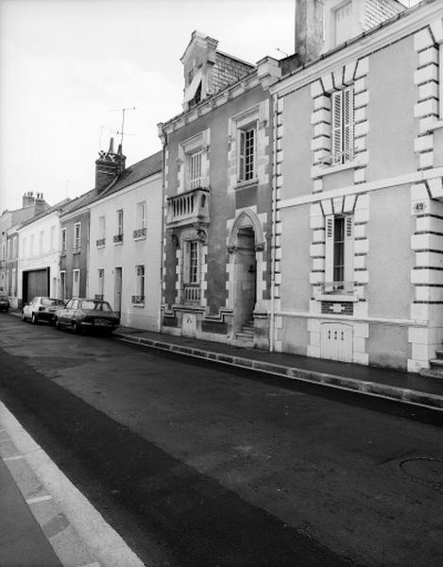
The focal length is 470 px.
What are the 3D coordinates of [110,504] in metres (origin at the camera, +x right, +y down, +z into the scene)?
(-0.91, 1.82, 3.88)

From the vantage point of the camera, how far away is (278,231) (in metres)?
14.1

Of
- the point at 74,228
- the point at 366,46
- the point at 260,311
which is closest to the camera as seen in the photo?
the point at 366,46

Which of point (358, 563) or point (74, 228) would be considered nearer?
point (358, 563)

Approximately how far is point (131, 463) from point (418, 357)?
24.2ft

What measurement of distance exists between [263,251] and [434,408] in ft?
26.1

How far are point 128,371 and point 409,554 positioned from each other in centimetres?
793

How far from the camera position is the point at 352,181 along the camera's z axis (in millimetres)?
11844

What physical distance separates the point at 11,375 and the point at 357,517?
26.0ft

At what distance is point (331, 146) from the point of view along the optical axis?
507 inches

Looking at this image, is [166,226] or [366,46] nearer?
[366,46]

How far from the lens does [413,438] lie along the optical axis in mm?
5777

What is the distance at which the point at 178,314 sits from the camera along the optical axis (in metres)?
18.7

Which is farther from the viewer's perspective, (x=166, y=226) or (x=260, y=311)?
(x=166, y=226)

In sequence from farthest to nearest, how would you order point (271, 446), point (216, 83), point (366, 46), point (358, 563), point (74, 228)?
point (74, 228), point (216, 83), point (366, 46), point (271, 446), point (358, 563)

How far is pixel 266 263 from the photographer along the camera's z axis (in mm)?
14375

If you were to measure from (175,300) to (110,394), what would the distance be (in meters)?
11.2

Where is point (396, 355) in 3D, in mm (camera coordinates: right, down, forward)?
(3938, 1628, 10570)

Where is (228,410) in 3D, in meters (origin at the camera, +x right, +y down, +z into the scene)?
(0.10, 1.91, 7.04)

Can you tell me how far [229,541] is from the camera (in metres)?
3.29

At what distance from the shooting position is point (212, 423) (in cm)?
631

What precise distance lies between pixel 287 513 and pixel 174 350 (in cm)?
1161

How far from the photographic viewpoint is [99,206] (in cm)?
2722
